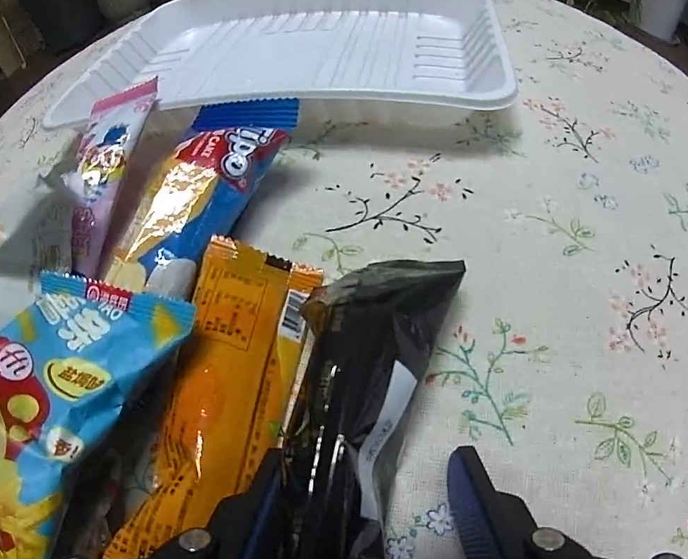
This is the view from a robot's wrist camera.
The image puts the spot at pixel <289, 260> at a depth of 6.2 inches.
The range from the camera to the black packet near <368, 340> is 4.3 inches.
The distance from the camera to the blue Tipo pack near <220, 179> exceeds that to the orange packet near <220, 369> by 1.2 inches.
For the blue panda chips bag near <52, 397> versus the empty white tray near <312, 38>, the deeper object is the empty white tray.
